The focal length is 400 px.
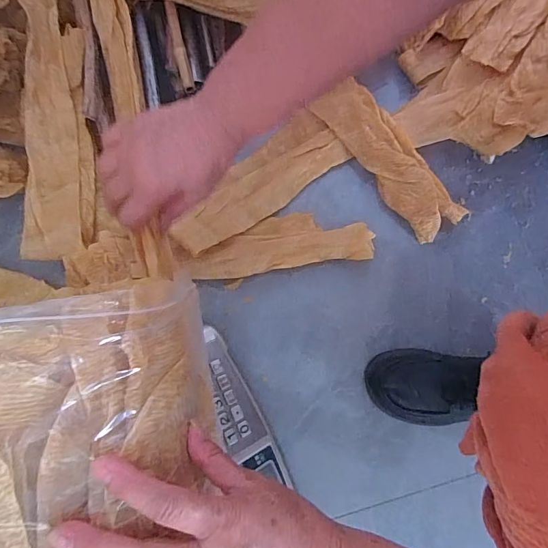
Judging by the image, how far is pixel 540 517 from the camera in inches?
5.96

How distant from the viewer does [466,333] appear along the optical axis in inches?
21.66

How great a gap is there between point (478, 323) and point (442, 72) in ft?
1.23

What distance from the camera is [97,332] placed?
0.25m

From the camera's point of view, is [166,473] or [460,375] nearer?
[166,473]

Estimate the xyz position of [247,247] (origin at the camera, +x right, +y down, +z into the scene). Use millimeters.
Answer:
(-38, -38, 567)

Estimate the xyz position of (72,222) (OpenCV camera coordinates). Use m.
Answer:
(-0.276, -0.071, 0.547)

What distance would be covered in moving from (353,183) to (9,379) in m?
0.49

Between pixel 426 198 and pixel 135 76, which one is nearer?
pixel 135 76

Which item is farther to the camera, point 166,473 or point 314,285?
point 314,285

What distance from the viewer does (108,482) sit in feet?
0.75

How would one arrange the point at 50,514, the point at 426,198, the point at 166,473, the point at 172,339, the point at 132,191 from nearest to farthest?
the point at 50,514 → the point at 166,473 → the point at 172,339 → the point at 132,191 → the point at 426,198

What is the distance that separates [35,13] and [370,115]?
0.47m

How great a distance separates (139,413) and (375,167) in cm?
46.1

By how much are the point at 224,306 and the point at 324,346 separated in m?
0.15

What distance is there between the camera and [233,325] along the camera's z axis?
0.56m

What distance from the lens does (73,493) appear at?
0.23 metres

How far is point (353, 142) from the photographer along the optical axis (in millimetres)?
579

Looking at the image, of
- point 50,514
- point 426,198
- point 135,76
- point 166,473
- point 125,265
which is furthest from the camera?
point 426,198

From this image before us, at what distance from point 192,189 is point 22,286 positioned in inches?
14.37

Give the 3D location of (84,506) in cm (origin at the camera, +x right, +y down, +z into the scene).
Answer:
(-11.1, 13.5, 23.5)

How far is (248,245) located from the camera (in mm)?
568

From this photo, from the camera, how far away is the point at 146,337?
26.7 cm
